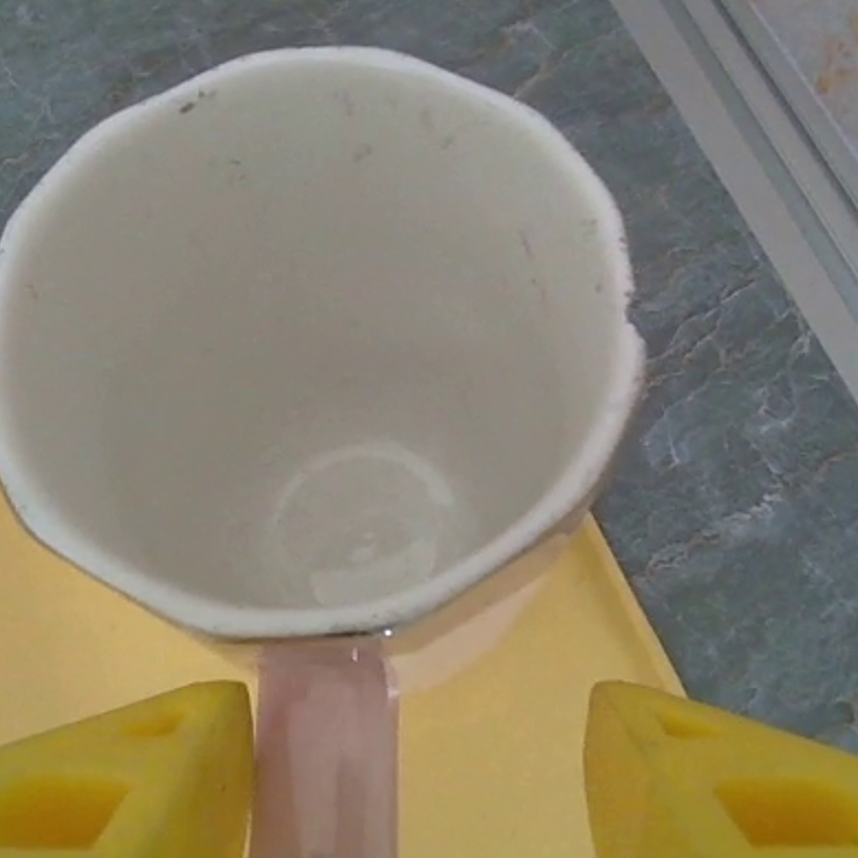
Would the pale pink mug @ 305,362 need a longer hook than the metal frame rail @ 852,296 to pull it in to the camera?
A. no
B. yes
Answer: A.
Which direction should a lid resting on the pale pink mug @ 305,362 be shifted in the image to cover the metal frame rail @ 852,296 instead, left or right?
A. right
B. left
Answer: A.
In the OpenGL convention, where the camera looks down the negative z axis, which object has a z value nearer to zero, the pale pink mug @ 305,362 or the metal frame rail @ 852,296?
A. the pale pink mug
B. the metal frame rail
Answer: A.
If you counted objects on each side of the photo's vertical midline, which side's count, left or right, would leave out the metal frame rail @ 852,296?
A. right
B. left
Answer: B.
